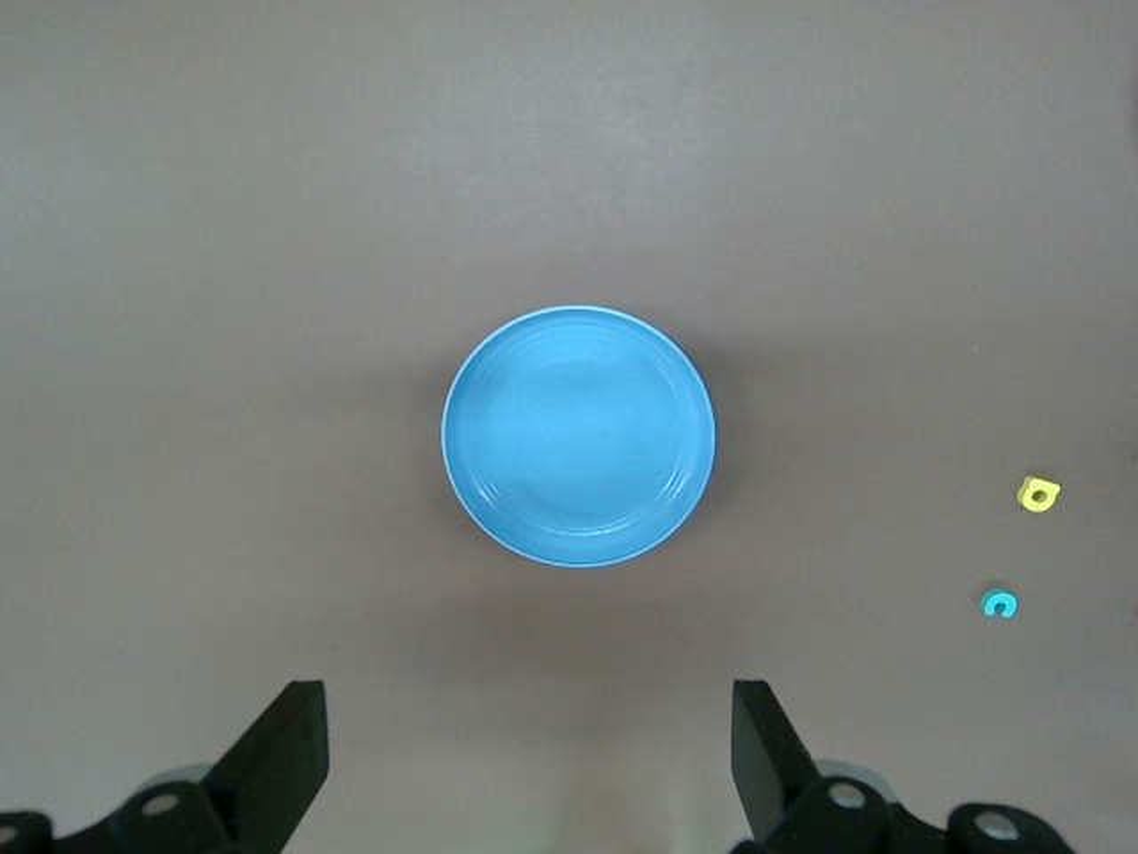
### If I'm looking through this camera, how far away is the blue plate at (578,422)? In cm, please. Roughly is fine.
52 centimeters from the camera.

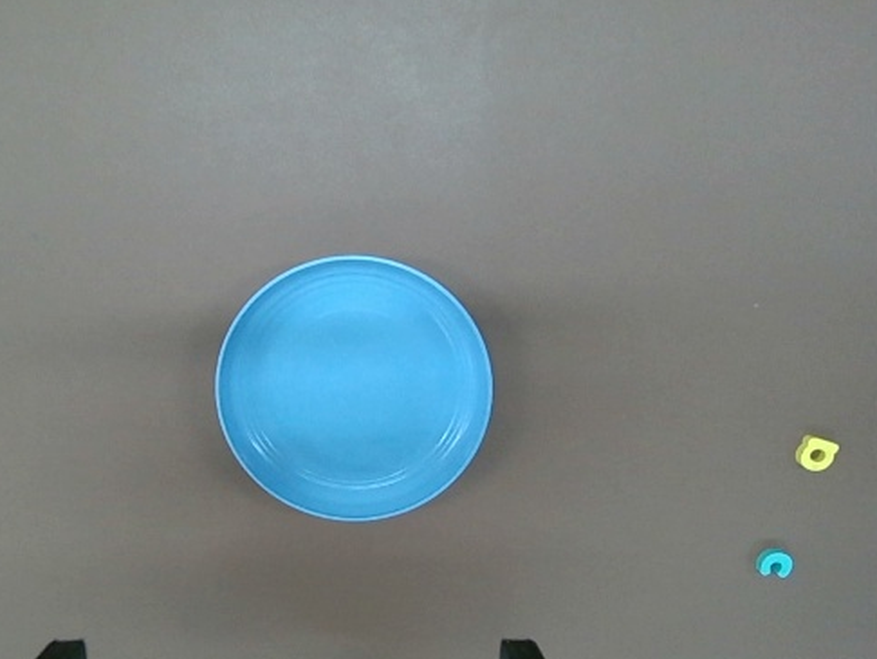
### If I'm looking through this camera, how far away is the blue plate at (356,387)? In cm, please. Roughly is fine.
52 centimeters from the camera.

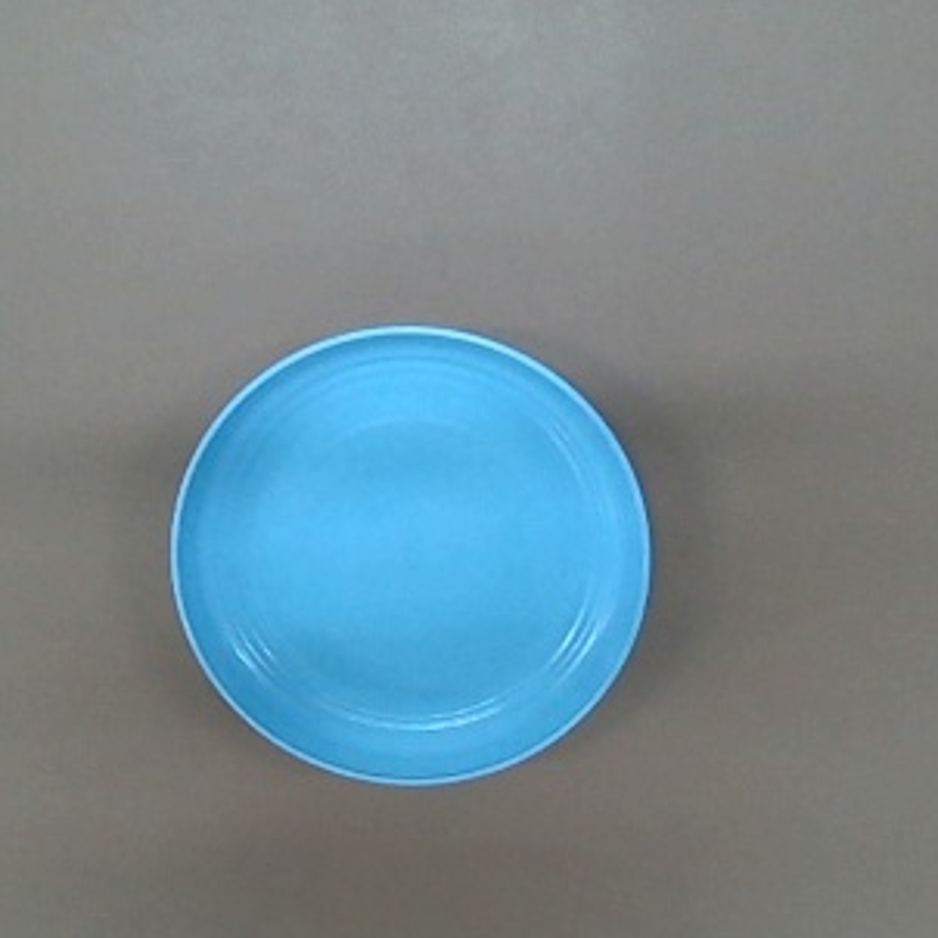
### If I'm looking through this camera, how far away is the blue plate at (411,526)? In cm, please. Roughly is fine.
51 centimeters from the camera.

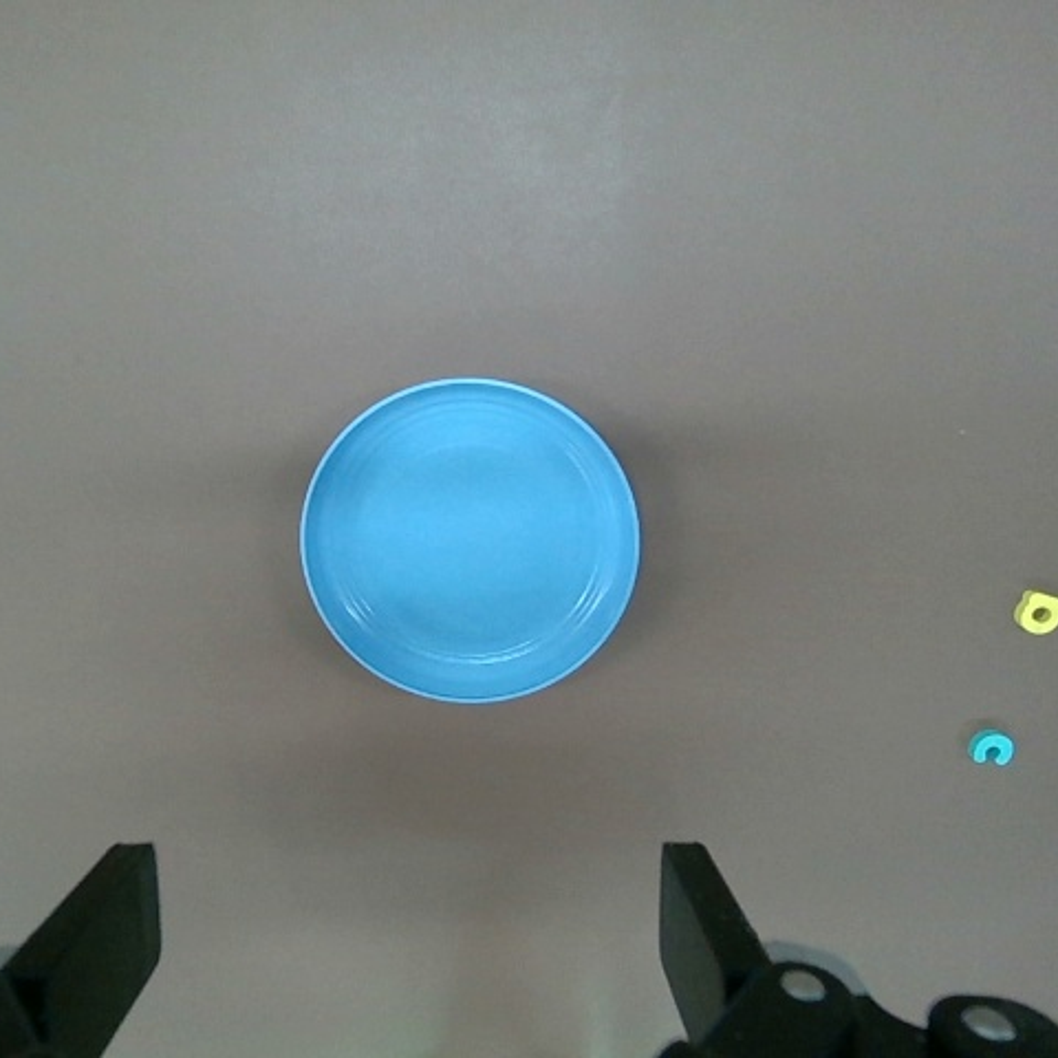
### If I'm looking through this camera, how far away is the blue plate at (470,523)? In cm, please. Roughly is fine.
52 centimeters from the camera.

